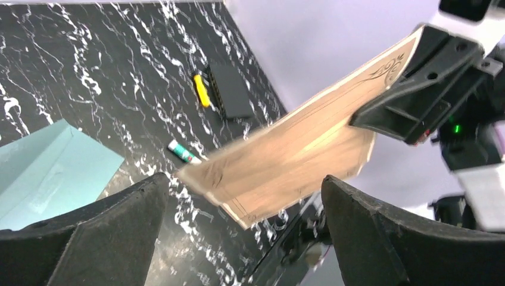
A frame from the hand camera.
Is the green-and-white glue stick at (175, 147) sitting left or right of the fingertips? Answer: Left.
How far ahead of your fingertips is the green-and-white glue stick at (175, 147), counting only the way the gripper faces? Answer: 0.271 m.
